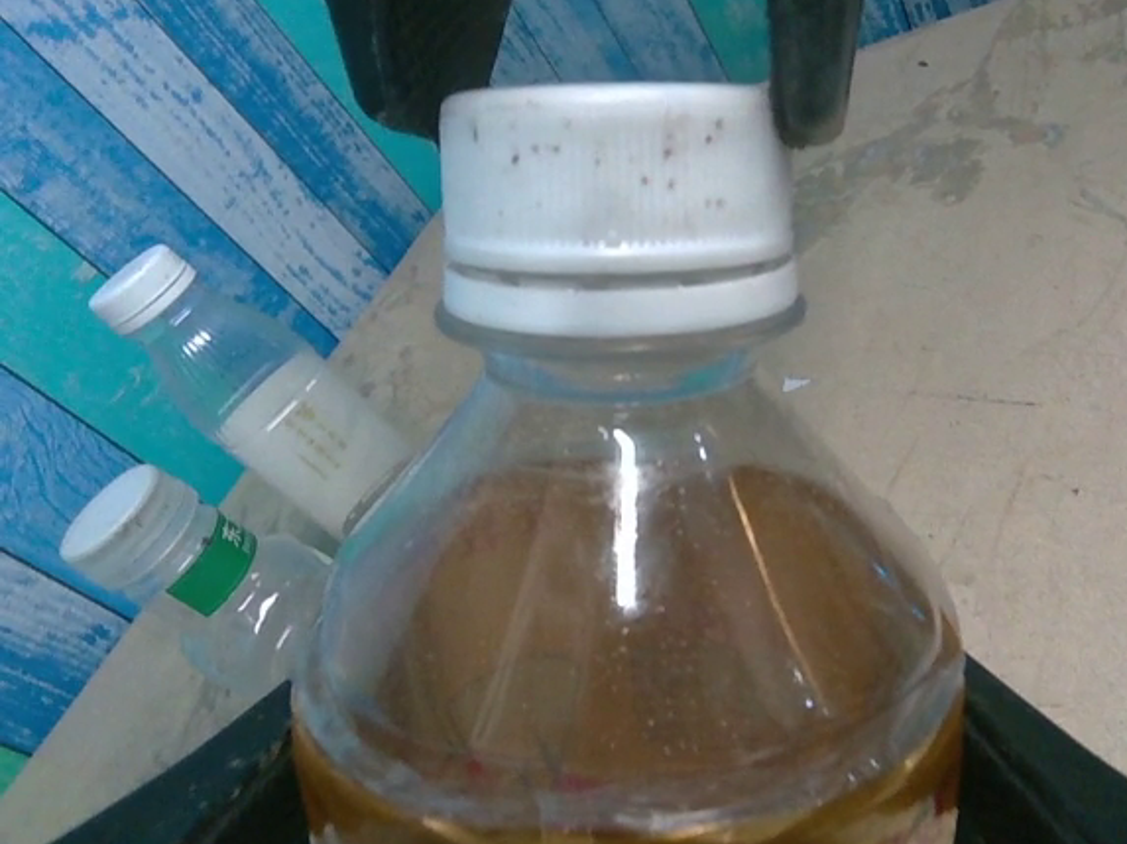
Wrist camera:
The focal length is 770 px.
- Tell me the width of the white cap at x=154, y=278 in the real world. [centimetres] Answer in a sentence.
- I'd estimate 2.3 centimeters.
- Longest visible extent of the white cap at x=154, y=278 (centimetres)? Answer in a sentence.
- It measures roughly 3.9 centimeters.
- How far is the white cap at x=154, y=278 from the white bottle at x=146, y=540 (centimetres)? Tell me briefly.
- Estimated: 12.0 centimeters.
